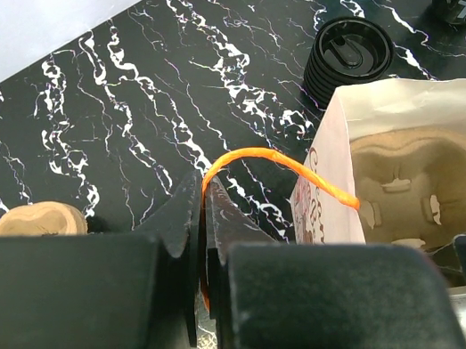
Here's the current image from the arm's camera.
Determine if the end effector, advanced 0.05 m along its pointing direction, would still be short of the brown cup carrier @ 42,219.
Yes

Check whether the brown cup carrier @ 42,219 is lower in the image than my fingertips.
Yes.

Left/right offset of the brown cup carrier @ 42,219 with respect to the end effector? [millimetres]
Around 195 mm left.

